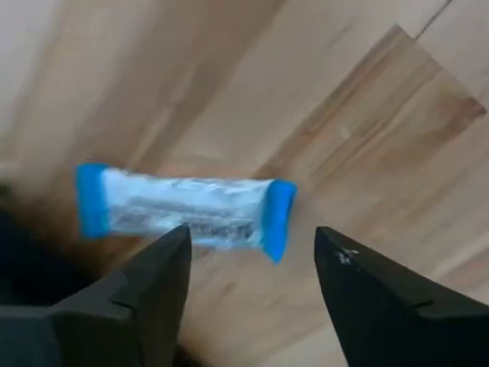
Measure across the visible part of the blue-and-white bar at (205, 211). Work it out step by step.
Real size: about 9.8 cm
Opposite edges: (75, 194), (288, 222)
Size in the image = sqrt((288 - 75)^2 + (222 - 194)^2) = 215 px
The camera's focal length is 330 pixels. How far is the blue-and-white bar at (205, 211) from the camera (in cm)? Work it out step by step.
Depth = focal length * real size / size in the image = 330 * 9.8 / 215 = 15.0 cm
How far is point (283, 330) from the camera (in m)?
0.170
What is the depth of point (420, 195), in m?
0.130
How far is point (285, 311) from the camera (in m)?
0.165
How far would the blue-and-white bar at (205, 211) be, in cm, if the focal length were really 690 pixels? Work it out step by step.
Depth = focal length * real size / size in the image = 690 * 9.8 / 215 = 31.5 cm
